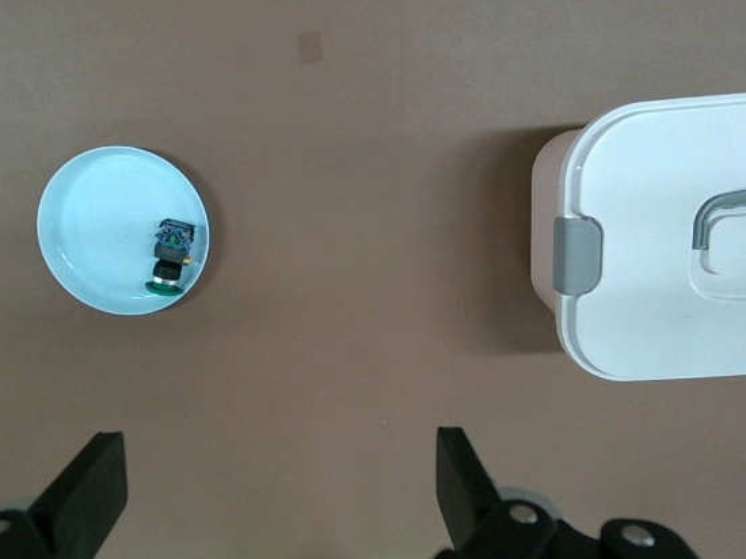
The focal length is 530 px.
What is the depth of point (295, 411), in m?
0.621
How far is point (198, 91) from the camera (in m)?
0.547
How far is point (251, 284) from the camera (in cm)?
58.9
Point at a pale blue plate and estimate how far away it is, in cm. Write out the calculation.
Position in the image: (103, 205)
Edge pixels: (37, 230), (208, 230)
Span in pixels = 208 − 37 = 171 px
Real span ≈ 18.3 cm
Depth = focal length × real span / span in pixels = 530 × 18.3 / 171 = 56.7 cm
